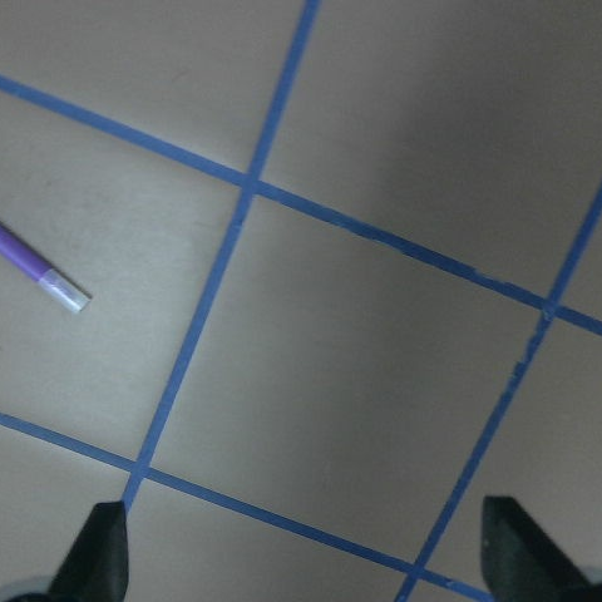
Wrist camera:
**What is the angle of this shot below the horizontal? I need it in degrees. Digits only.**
78

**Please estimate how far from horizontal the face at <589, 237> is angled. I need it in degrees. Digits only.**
0

